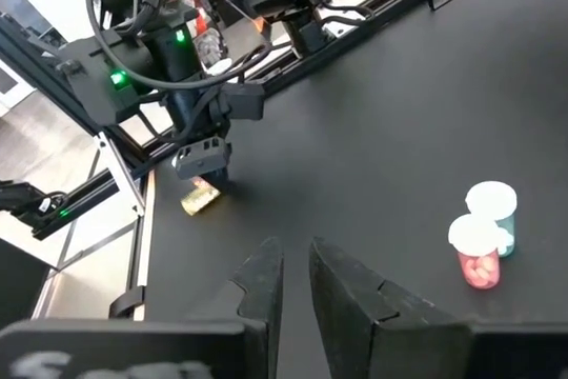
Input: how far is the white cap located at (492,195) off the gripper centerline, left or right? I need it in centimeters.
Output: 13.6 centimetres to the right
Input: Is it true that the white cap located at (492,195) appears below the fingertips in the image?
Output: no
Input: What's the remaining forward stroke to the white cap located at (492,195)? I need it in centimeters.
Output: 10.3 centimetres
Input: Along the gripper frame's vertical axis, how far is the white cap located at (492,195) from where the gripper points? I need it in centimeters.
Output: 2.1 centimetres down
